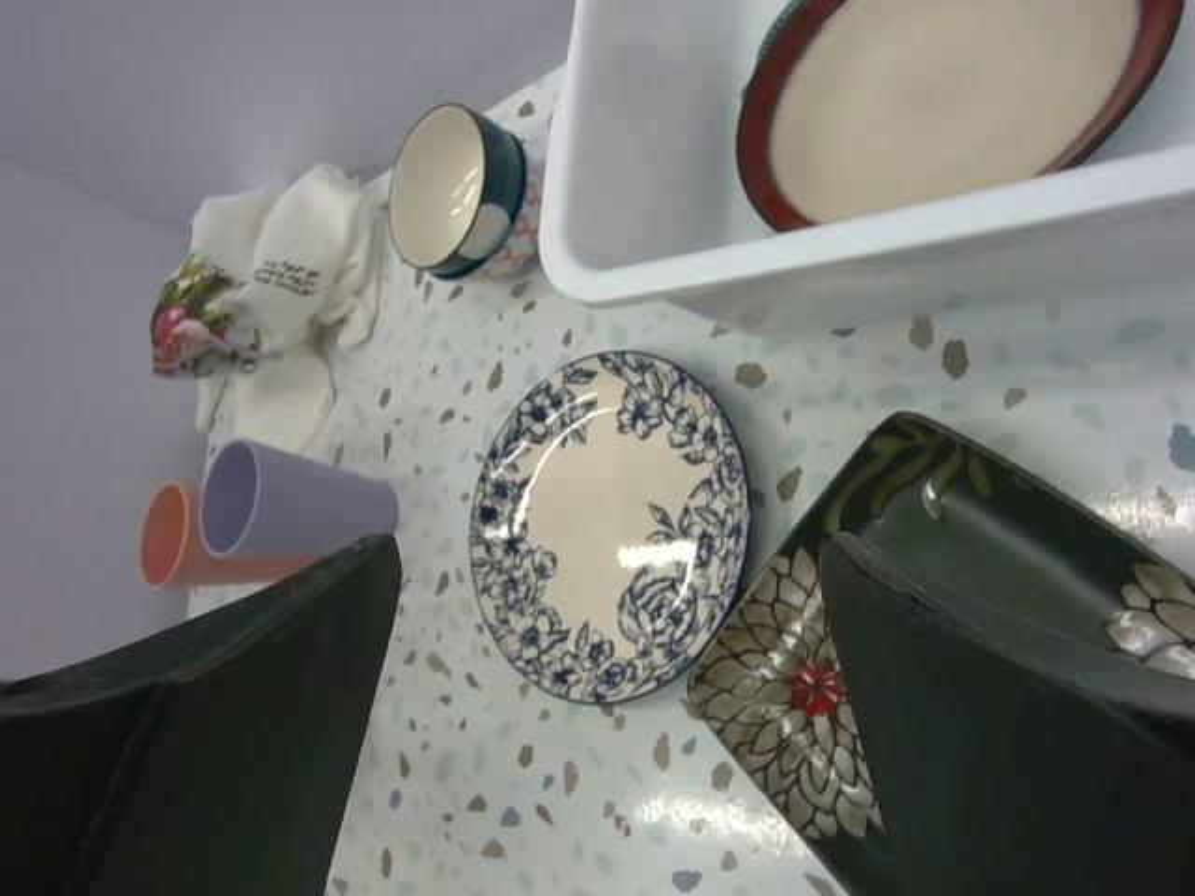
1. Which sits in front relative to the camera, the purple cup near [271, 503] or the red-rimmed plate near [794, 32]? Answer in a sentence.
In the comparison between the purple cup near [271, 503] and the red-rimmed plate near [794, 32], the closer to the camera is the red-rimmed plate.
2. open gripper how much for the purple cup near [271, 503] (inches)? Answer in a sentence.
The width across the purple cup near [271, 503] works out to 2.7 in.
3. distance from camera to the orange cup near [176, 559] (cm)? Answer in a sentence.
From where the picture was taken, the orange cup near [176, 559] is about 56.1 cm away.
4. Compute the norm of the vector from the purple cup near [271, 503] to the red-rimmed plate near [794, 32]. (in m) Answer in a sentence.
From the purple cup near [271, 503] to the red-rimmed plate near [794, 32] it is 0.454 m.
